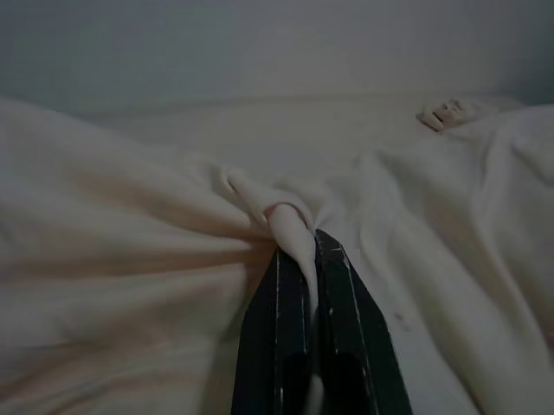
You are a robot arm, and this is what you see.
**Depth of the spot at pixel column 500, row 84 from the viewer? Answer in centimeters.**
Roughly 100.1 cm.

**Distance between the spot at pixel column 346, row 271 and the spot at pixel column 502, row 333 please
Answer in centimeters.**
Best guess: 5.0 cm.

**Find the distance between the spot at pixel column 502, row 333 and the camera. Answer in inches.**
Its depth is about 3.7 in.

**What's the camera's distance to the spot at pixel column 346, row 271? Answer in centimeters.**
Close to 8.3 cm.

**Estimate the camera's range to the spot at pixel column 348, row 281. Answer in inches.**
It's about 3.2 in away.

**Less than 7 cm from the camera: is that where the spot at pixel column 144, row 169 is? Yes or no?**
No.

